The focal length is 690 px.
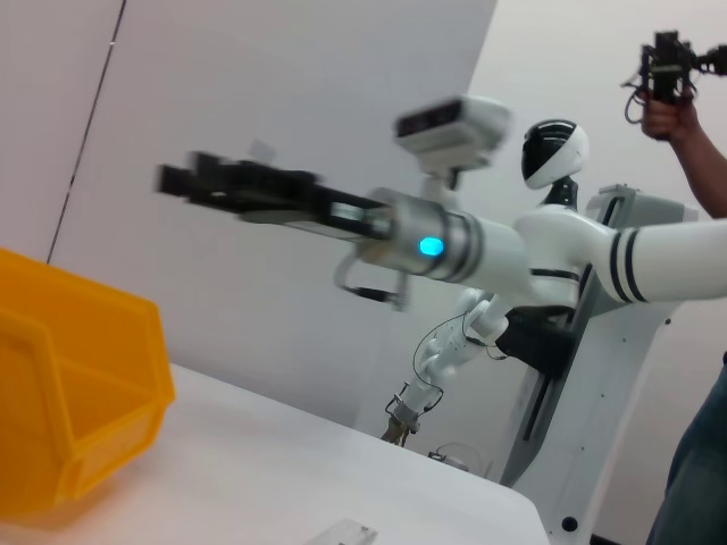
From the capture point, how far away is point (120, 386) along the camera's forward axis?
487mm

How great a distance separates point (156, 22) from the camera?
31.08 inches

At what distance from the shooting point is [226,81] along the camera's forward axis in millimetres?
791

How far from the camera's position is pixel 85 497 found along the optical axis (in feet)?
1.463

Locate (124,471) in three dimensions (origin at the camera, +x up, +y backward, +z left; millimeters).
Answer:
(-140, -497, 165)

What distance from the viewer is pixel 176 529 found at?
1.459 feet

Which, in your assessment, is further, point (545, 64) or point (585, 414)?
point (545, 64)

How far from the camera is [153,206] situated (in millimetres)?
805

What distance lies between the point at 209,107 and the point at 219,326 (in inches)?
9.97

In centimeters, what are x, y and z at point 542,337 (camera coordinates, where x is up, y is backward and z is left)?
(-17.5, -195.2, -52.3)

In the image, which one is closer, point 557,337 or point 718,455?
point 718,455

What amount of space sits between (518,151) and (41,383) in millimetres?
2132

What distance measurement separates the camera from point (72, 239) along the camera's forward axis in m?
0.813

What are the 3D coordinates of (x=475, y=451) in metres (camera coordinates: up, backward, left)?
(-0.594, -2.342, -0.402)

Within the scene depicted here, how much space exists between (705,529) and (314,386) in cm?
74.4

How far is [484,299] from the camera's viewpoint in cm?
192.4

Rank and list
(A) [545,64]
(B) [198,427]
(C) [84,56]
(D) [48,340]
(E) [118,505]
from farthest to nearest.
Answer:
1. (A) [545,64]
2. (C) [84,56]
3. (B) [198,427]
4. (E) [118,505]
5. (D) [48,340]

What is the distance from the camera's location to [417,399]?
6.267 ft

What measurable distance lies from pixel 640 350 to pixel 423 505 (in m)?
1.479

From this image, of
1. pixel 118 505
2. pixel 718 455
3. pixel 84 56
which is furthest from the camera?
pixel 718 455

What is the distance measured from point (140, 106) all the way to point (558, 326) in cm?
147.9

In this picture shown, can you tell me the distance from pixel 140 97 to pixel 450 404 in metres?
1.775

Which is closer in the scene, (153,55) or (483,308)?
(153,55)
